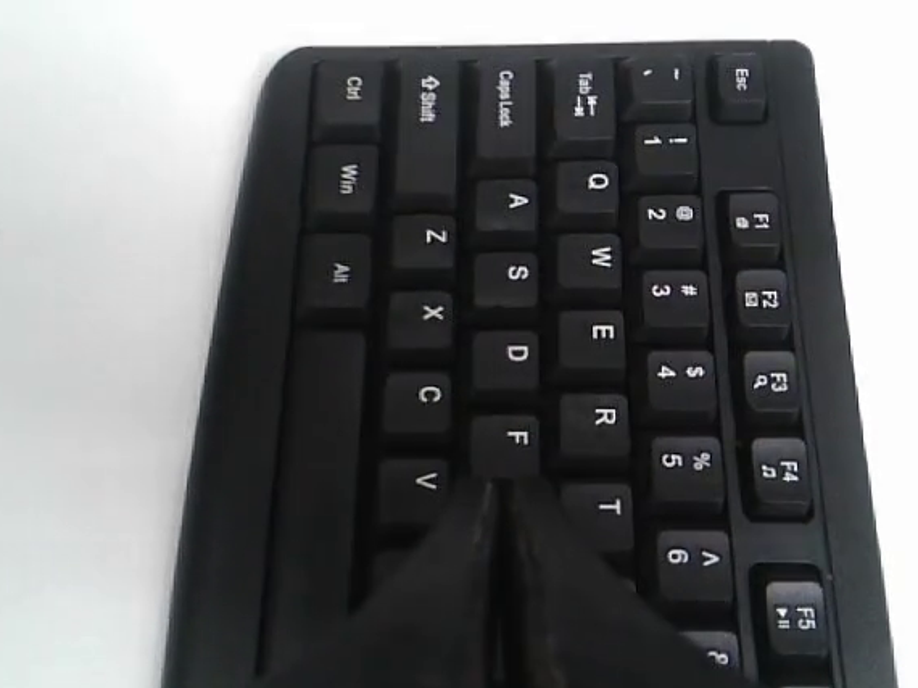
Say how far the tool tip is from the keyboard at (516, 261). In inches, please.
3.2 inches.
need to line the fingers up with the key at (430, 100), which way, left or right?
Left.
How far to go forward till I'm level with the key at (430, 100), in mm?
101 millimetres.
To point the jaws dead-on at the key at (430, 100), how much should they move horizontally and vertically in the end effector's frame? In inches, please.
0.6 inches left, 2.5 inches up.
